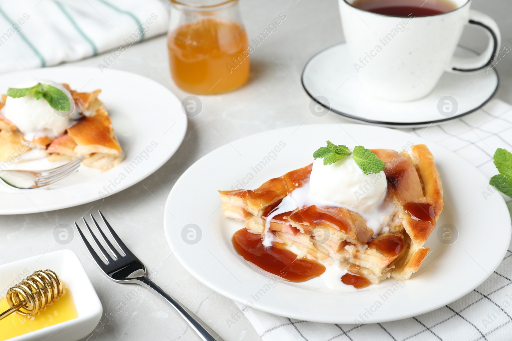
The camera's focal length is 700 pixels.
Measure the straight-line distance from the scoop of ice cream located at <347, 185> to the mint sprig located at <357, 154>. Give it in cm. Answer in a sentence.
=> The distance of the scoop of ice cream located at <347, 185> from the mint sprig located at <357, 154> is about 1.9 cm.
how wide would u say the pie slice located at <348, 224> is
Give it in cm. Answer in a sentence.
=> In reality, the pie slice located at <348, 224> is 7.8 cm wide.
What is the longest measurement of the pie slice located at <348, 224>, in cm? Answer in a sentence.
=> Along its longest axis, the pie slice located at <348, 224> measures 12.2 cm.
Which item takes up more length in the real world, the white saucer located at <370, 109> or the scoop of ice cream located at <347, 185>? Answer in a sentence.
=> Regardless of how they appear in the image, the bigger of the white saucer located at <370, 109> and the scoop of ice cream located at <347, 185> is the white saucer.
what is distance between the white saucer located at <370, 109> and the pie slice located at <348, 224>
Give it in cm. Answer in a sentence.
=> Taking depth into account, the white saucer located at <370, 109> and the pie slice located at <348, 224> are 16.1 cm apart.
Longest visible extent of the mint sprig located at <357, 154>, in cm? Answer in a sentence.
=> Measured along its longest side, the mint sprig located at <357, 154> is about 4.1 cm.
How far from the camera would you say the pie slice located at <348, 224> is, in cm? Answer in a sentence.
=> From where the picture was taken, the pie slice located at <348, 224> is about 39.4 cm away.
